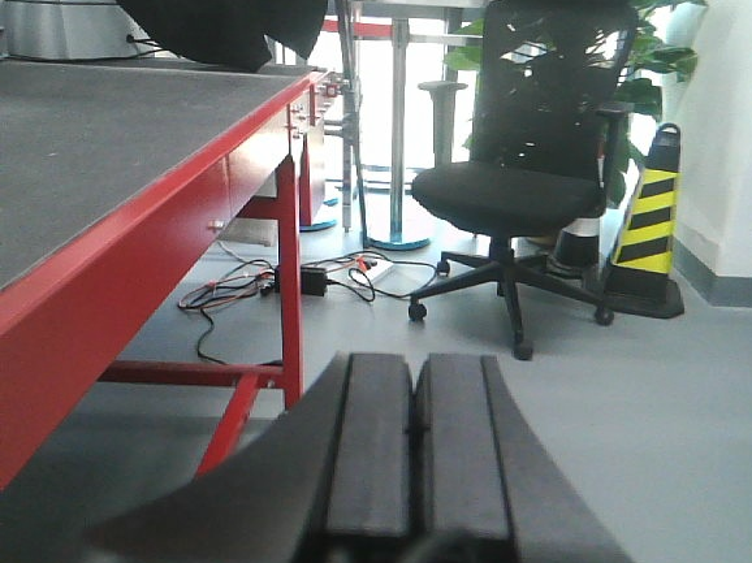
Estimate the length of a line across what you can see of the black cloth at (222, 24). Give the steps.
Actual size: about 42.5 cm
Edges: (138, 24), (320, 24)
Size in the image = 320 - 138 = 182 px
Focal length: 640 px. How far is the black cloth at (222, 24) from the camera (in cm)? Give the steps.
Distance from the camera = focal length * actual size / size in the image = 640 * 42.5 / 182 = 149.5 cm
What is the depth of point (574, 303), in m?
2.201
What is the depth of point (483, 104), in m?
2.144
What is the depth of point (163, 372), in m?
1.473
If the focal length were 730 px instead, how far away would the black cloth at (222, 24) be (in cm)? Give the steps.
Distance from the camera = focal length * actual size / size in the image = 730 * 42.5 / 182 = 170.5 cm
